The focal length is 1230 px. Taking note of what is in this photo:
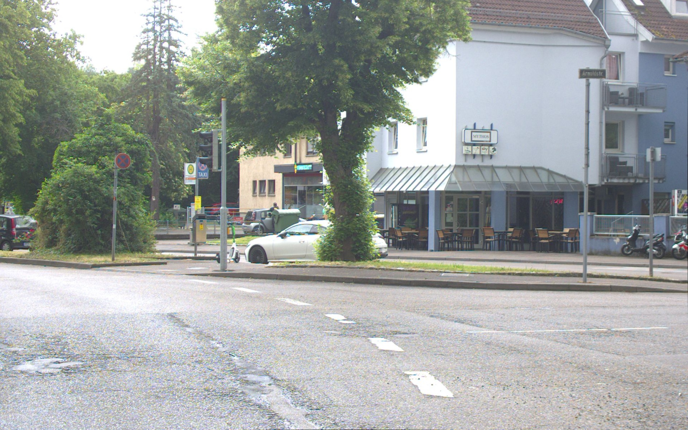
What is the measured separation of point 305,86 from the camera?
28890mm

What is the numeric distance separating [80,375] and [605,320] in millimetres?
8864

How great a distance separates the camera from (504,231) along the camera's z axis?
152 ft

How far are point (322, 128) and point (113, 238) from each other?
8.55 metres

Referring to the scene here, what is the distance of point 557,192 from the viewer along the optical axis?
189 ft

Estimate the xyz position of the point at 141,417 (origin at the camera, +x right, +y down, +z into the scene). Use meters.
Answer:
(-1.44, 1.48, 8.83)

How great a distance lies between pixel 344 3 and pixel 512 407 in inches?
810

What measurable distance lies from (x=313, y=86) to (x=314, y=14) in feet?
7.29

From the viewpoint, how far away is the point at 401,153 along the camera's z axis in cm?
5305

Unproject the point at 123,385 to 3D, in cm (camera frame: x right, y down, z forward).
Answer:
(-185, 147, 1040)

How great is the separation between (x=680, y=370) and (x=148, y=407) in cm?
547

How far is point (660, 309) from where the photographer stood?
1969 cm

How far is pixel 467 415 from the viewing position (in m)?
9.03

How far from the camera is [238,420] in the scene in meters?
8.74

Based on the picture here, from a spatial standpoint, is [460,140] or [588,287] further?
[460,140]

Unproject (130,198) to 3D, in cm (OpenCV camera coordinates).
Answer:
(-610, -34, 3538)

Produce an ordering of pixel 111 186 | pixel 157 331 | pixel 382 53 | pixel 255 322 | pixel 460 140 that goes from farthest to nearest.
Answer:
pixel 460 140
pixel 111 186
pixel 382 53
pixel 255 322
pixel 157 331

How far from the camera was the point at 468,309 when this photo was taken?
1902 cm

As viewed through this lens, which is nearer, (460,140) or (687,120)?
(460,140)

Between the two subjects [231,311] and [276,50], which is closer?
[231,311]

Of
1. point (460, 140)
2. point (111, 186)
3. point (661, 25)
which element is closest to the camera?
point (111, 186)

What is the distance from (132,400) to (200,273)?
19228 millimetres

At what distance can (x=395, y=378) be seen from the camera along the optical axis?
10.9 m
